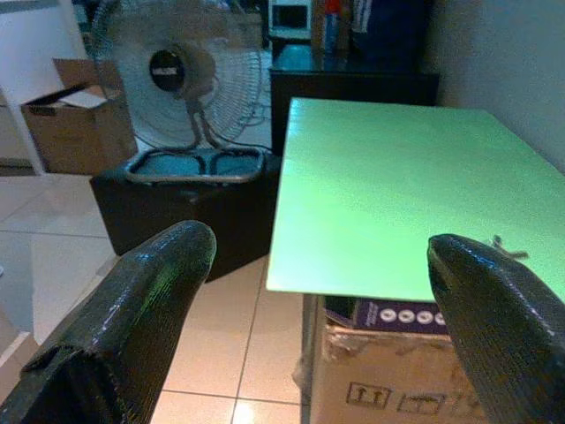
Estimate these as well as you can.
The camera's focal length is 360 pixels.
Please compare the spot at pixel 331,215 and the spot at pixel 137,75 and say which is nearer to the camera.
[A] the spot at pixel 137,75 [B] the spot at pixel 331,215
-> B
What's the depth of the spot at pixel 16,355 in this frame?
[A] 158.0 cm [B] 82.1 cm [C] 42.7 cm [D] 22.2 cm
-> B
I'd like to know the distance between the spot at pixel 137,75 and the spot at pixel 331,215.
[A] 137.7 cm [B] 68.3 cm [C] 33.8 cm
-> B
30 cm — is the spot at pixel 553,162 closer than that to the camera?
[A] Yes [B] No
-> B
